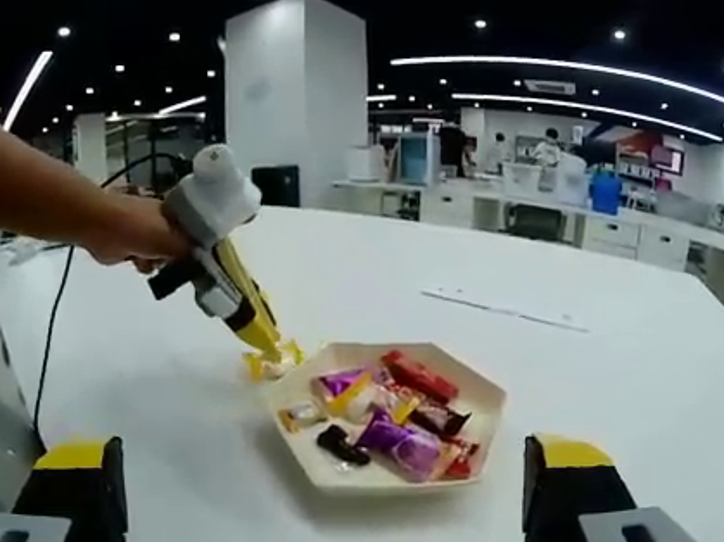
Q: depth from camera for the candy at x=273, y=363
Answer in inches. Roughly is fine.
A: Roughly 15 inches.
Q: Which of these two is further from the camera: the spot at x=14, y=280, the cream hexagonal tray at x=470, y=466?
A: The spot at x=14, y=280 is further away.
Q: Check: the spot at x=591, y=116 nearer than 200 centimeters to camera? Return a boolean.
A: False
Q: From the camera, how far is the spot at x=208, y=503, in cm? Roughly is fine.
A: Its depth is about 21 centimeters.
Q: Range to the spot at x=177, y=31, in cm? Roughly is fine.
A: Its depth is about 327 centimeters.
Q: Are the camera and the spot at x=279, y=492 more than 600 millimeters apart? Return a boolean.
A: False
